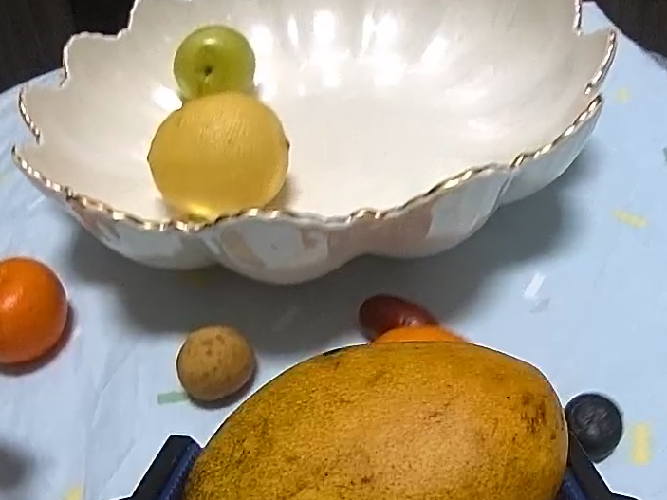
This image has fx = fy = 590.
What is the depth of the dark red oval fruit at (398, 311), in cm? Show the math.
Real size: about 2.4 cm
Edge pixels: (358, 320), (422, 307)
Size in the image = sqrt((422 - 358)^2 + (320 - 307)^2) = 65 px
Distance = focal length * real size / size in the image = 590 * 2.4 / 65 = 21.8 cm
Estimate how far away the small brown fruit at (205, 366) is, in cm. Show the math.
Real size: about 2.7 cm
Edge pixels: (179, 380), (250, 345)
Size in the image = sqrt((250 - 179)^2 + (380 - 345)^2) = 79 px
Distance = focal length * real size / size in the image = 590 * 2.7 / 79 = 20.2 cm
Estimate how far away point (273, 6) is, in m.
0.357
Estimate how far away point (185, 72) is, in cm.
30.4
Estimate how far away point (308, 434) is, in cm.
9.5
